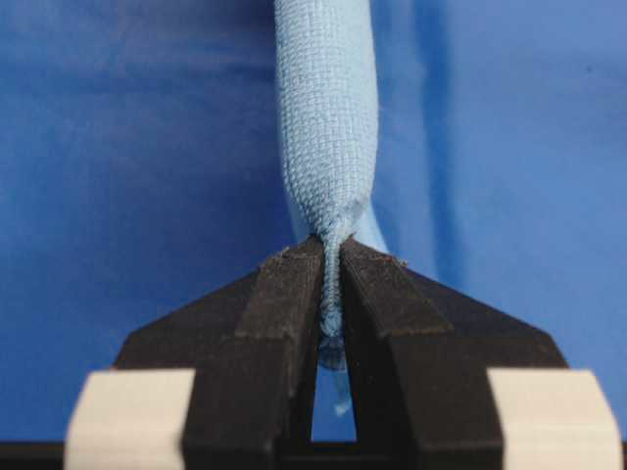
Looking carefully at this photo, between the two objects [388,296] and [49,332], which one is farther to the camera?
[49,332]

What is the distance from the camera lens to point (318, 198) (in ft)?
0.52

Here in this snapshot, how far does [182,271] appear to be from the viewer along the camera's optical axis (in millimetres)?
305

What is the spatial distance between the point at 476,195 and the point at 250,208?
0.12 m

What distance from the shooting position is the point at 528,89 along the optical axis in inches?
13.16

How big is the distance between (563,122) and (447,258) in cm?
10.1

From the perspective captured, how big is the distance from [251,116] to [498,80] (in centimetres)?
13.4

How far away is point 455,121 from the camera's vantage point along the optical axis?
0.33 meters

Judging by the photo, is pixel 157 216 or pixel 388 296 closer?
pixel 388 296

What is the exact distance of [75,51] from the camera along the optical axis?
334 millimetres

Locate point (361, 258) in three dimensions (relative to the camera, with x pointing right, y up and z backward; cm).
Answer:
(1.2, -0.6, -13.0)

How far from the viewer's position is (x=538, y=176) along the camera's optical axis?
32.4 centimetres

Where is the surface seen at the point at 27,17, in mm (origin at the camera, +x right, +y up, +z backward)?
(-149, 117, -337)

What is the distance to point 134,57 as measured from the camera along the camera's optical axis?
0.33 meters

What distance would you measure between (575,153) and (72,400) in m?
0.28

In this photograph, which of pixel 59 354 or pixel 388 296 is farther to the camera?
pixel 59 354

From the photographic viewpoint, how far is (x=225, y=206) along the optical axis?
1.028 ft

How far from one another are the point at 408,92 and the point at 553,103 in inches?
3.12

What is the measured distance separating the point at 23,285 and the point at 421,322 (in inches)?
10.21

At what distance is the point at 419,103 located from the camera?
12.87 inches

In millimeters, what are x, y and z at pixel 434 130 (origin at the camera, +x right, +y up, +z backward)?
(69, 52, -324)
